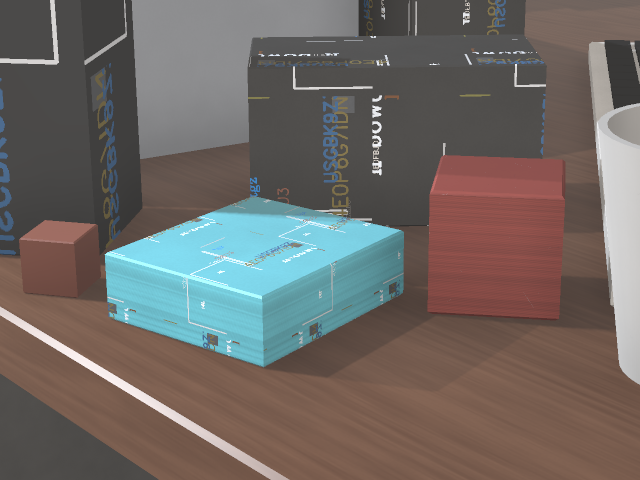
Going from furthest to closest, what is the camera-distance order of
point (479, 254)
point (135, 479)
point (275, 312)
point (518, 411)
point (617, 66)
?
point (135, 479) > point (617, 66) > point (479, 254) > point (275, 312) > point (518, 411)

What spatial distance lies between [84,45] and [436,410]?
21.4 centimetres

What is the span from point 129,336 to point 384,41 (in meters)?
0.210

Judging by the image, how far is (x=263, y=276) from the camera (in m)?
0.505

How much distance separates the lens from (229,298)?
497mm

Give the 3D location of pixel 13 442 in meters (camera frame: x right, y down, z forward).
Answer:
(-0.297, 0.196, 1.391)

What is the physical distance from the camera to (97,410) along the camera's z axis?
1.652 ft

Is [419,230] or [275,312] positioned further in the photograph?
[419,230]

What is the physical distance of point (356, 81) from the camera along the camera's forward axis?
0.614 m

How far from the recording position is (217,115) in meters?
0.756

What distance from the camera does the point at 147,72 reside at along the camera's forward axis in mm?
729

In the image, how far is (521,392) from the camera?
0.477 m

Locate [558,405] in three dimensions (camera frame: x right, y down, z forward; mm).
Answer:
(78, 54, 467)

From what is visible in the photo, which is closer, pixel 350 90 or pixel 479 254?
pixel 479 254

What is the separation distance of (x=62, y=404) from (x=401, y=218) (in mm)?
184

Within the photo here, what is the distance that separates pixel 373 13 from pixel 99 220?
0.250 meters

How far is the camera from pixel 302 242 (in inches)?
21.21
